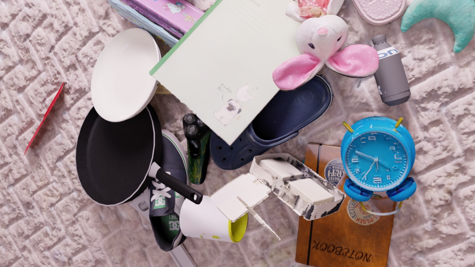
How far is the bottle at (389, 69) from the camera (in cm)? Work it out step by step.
Edge pixels: (378, 34), (398, 104)
Real span parallel to the image plane ≈ 11.4 cm
Span in the image = √((398 − 378)² + (104 − 34)²) = 73 px
Focal length ≈ 380 px
Distance = focal length × real span / span in the image = 380 × 11.4 / 73 = 59.3 cm
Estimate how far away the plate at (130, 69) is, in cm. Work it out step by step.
Edge pixels: (126, 29), (125, 120)
Real span parallel to the image plane ≈ 17.2 cm
Span in the image = √((126 − 125)² + (120 − 29)²) = 91 px
Distance = focal length × real span / span in the image = 380 × 17.2 / 91 = 71.8 cm
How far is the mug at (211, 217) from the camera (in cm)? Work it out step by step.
Edge pixels: (180, 214), (247, 222)
Real span parallel to the image plane ≈ 13.0 cm
Span in the image = √((247 − 180)² + (222 − 214)²) = 67 px
Distance = focal length × real span / span in the image = 380 × 13.0 / 67 = 73.7 cm
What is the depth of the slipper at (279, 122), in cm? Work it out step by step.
Edge pixels: (212, 159), (331, 85)
Real span parallel to the image plane ≈ 24.0 cm
Span in the image = √((331 − 212)² + (159 − 85)²) = 140 px
Distance = focal length × real span / span in the image = 380 × 24.0 / 140 = 65.1 cm
